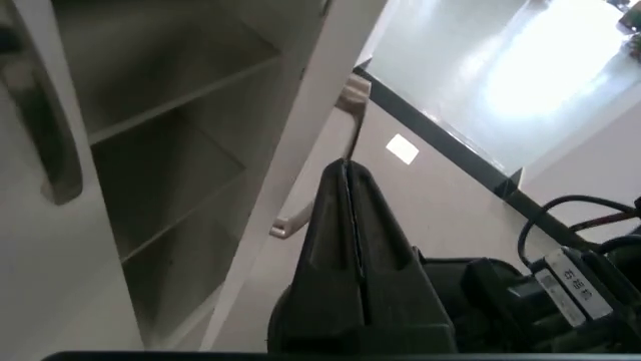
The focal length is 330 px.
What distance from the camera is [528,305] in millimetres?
207

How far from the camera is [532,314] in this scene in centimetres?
20.4

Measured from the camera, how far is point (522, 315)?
0.204m
